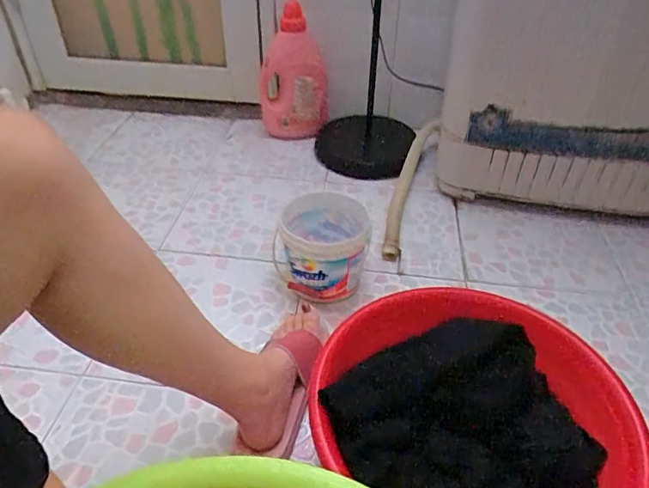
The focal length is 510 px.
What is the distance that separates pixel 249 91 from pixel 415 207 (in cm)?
52.5

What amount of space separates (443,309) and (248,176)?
605 mm

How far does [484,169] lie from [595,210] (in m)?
0.240

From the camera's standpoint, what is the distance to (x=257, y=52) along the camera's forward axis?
115.1 centimetres

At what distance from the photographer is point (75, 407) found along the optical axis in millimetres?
704

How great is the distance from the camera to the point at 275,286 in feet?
2.874

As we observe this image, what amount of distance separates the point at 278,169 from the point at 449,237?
16.04 inches

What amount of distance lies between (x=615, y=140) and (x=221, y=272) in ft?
2.443

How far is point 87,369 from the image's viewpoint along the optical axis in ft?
2.484

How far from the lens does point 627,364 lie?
0.746m

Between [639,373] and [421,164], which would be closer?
[639,373]

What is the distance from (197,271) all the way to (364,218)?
12.45 inches

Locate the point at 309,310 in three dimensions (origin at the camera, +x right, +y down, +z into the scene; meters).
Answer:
(-0.023, 0.100, 0.761)

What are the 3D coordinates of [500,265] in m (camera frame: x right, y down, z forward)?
(0.321, 0.040, 0.925)

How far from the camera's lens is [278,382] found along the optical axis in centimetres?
63.3

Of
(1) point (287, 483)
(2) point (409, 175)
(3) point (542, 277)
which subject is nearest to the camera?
(1) point (287, 483)

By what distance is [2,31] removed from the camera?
1180 millimetres

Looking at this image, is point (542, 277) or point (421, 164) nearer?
point (542, 277)

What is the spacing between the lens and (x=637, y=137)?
90.2 centimetres

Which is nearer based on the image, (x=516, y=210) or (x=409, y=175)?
(x=516, y=210)

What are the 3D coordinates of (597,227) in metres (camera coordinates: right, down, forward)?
(0.530, -0.032, 0.982)

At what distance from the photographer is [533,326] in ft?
2.147

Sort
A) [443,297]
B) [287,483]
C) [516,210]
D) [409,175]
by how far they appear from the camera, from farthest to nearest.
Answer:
[409,175]
[516,210]
[443,297]
[287,483]
